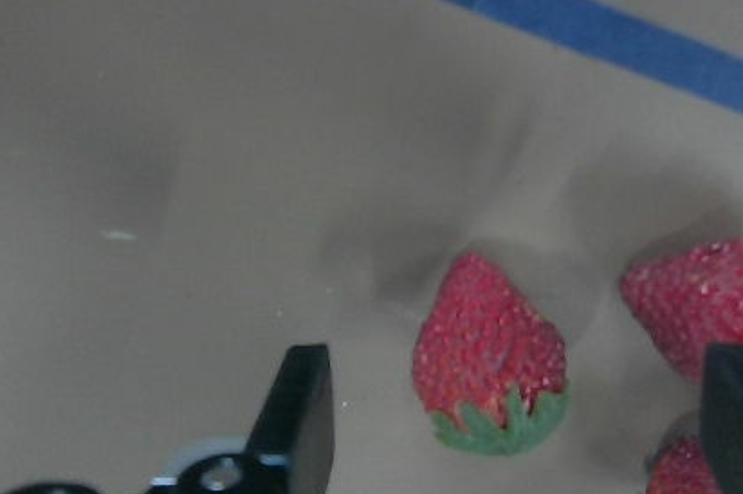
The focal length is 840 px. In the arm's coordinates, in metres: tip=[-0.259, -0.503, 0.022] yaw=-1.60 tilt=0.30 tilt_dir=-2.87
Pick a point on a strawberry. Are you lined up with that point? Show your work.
Strawberry: at (487, 354)
Going straight down, the gripper lands at: (516, 385)
Gap right in the picture ~ -0.005 m
Gap up in the picture ~ 0.005 m
Picture right, in the arm's axes = (cos(yaw), sin(yaw)) = (cos(-1.60), sin(-1.60)) = (-0.029, -1.000)
Picture up, in the arm's axes = (-sin(yaw), cos(yaw)) = (1.000, -0.029)
Move = gap right * picture right + gap up * picture up = -0.005 * (-0.029, -1.000) + 0.005 * (1.000, -0.029) = (0.005, 0.005) m
Target = tip + move = (-0.259, -0.503) + (0.005, 0.005) = (-0.254, -0.498) m
Distance to move = sqrt(0.005**2 + 0.005**2) = 0.007 m
Lined up (within 0.02 m)? 0.007 < 0.02, so yes
